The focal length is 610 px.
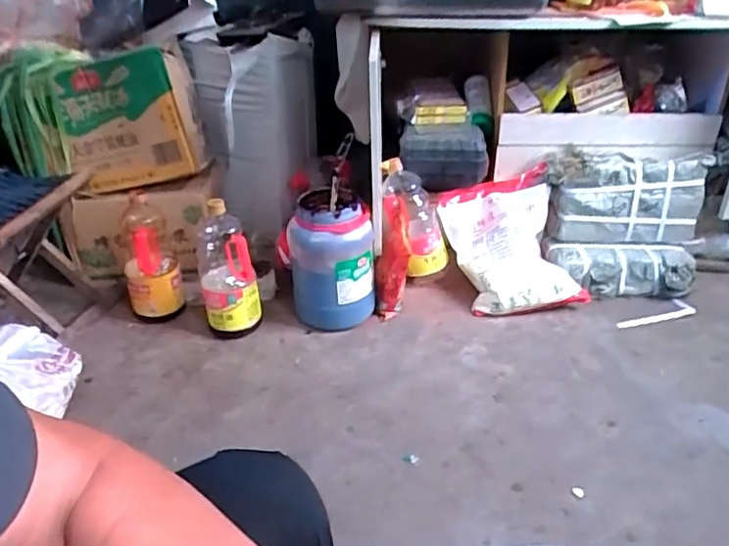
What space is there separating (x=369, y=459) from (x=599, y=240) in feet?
2.33

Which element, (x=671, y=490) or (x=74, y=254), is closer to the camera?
(x=671, y=490)

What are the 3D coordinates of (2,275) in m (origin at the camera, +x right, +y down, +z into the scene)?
(-0.674, 0.005, 1.132)

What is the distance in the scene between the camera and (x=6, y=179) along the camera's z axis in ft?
3.90

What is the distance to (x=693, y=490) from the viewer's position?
2.979 ft

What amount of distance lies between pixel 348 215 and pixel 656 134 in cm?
68.6

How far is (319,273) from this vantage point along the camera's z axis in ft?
3.88

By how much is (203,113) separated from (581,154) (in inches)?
33.24

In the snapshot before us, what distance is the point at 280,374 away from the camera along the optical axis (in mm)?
1145

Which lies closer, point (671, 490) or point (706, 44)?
point (671, 490)

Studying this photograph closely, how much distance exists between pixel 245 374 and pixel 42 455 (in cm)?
90.0

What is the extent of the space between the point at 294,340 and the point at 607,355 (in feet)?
2.00

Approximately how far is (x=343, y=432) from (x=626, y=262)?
718 mm

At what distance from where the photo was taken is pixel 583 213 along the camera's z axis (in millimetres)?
1300

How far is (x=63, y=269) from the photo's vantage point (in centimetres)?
127.7

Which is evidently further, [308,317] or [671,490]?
[308,317]

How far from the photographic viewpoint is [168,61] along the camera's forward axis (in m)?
1.21

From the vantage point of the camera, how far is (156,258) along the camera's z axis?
1.21 meters

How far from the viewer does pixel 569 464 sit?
3.221 feet

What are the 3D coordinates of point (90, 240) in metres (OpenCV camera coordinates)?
(-0.596, -0.071, 1.324)

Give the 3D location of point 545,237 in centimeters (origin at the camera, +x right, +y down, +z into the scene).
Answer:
(39.7, -7.9, 133.7)
